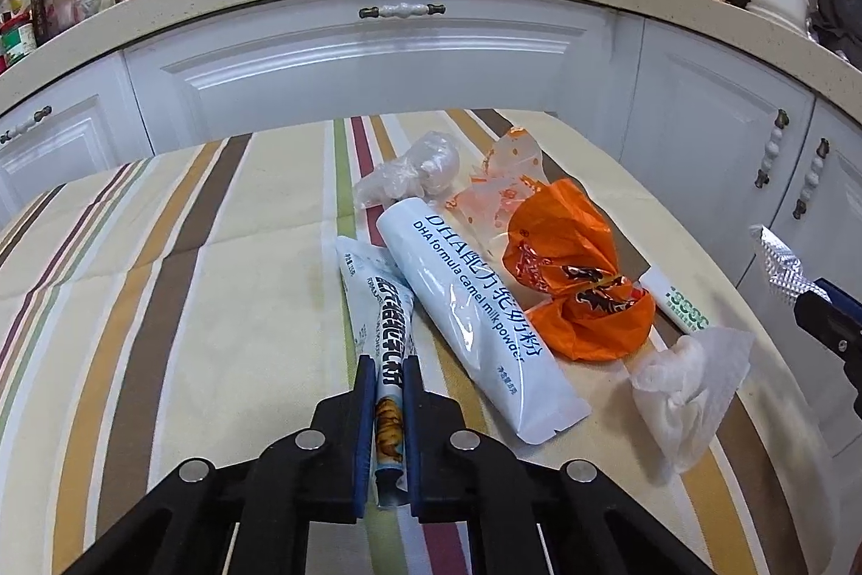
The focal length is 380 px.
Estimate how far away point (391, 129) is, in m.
0.37
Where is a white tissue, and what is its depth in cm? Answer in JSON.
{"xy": [684, 386], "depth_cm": 10.4}
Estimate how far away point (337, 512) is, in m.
0.06
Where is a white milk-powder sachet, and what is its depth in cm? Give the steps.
Location: (467, 301)
Endpoints: (446, 340), (512, 295)
Size in the image = √((512 − 446)² + (340 − 295)²) = 80 px
Physical size ≈ 3.4 cm
Depth = focal length × physical size ÷ size in the image = 380 × 3.4 ÷ 80 = 16.1 cm
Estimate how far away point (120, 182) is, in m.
0.35
